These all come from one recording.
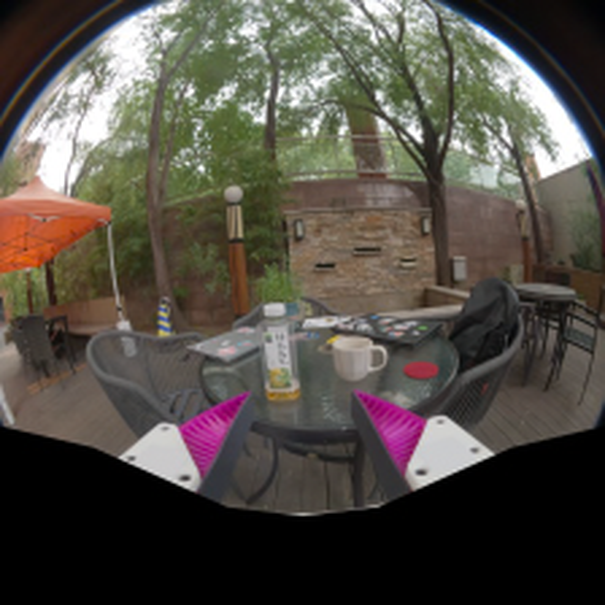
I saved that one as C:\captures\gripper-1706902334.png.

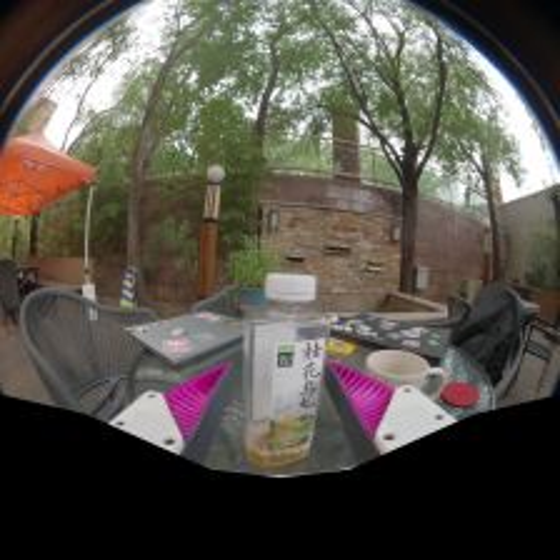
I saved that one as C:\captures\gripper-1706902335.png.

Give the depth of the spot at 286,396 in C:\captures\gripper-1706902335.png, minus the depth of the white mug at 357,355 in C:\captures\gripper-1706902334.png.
-0.34m
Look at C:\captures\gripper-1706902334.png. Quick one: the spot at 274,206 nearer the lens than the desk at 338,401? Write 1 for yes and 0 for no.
0
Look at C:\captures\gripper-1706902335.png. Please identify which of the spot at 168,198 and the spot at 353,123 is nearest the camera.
the spot at 168,198
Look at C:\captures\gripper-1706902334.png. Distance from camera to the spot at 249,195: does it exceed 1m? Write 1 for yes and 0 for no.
1
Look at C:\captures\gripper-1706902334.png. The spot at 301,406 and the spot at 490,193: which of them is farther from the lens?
the spot at 490,193
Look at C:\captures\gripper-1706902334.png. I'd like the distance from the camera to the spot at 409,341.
0.64m
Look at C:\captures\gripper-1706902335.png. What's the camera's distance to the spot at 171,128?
2.37m
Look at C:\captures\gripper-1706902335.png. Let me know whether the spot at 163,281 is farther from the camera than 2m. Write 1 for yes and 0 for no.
1
